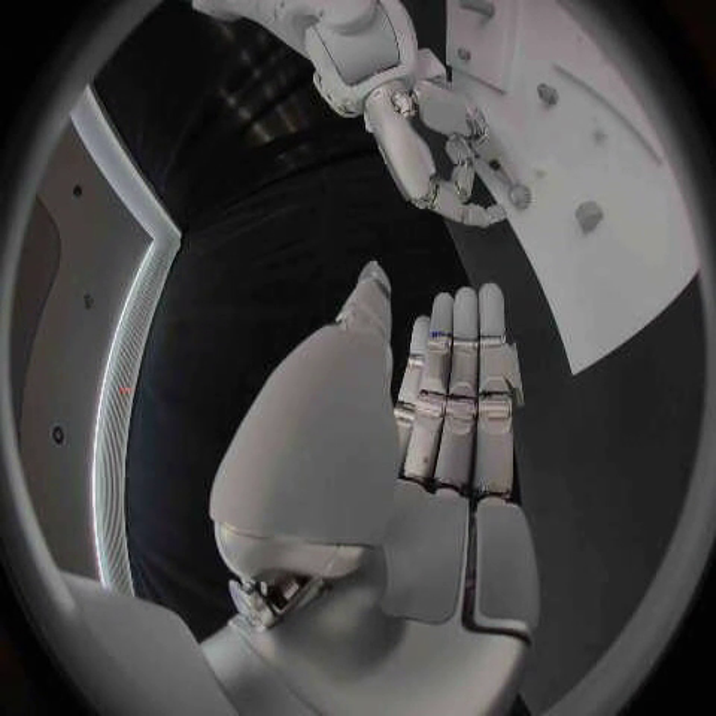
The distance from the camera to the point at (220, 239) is 1.134 metres.
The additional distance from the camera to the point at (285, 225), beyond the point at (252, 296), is 0.171 metres.
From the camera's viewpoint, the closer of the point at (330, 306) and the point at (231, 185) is the point at (330, 306).
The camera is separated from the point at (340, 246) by 0.899 metres.
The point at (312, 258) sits 0.896 metres from the camera.
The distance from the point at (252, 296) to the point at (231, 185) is 1.233 metres.
